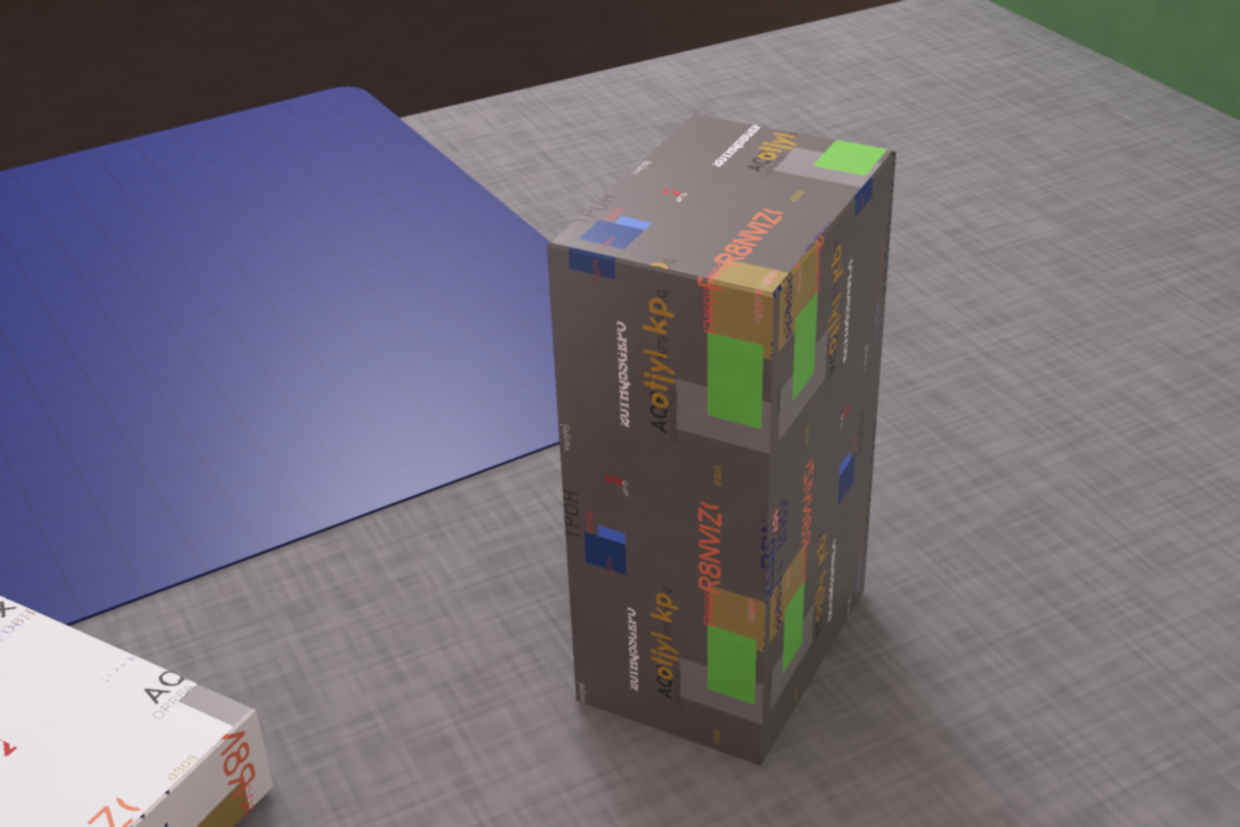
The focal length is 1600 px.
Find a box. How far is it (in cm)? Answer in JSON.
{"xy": [720, 422], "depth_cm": 41.0}
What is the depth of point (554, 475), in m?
0.594
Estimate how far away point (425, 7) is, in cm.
269.2
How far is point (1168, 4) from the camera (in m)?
0.849
